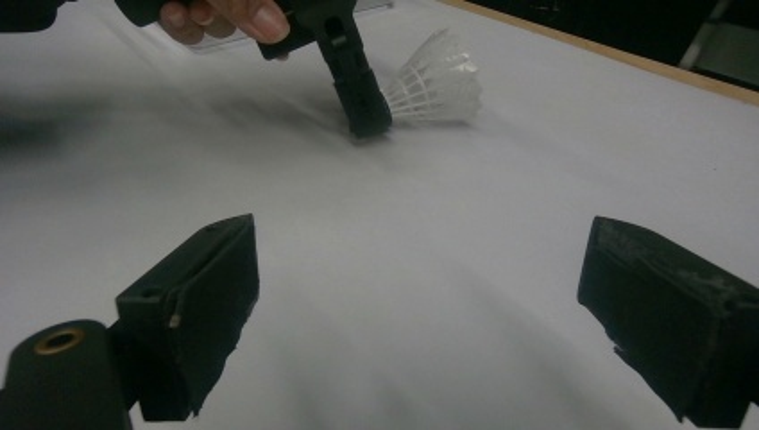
**Tell me if the white plastic shuttlecock at (434, 92) is wider than 0.02 m.**
yes

**Find the distance between the white plastic shuttlecock at (434, 92) and the camera.**
0.248 m

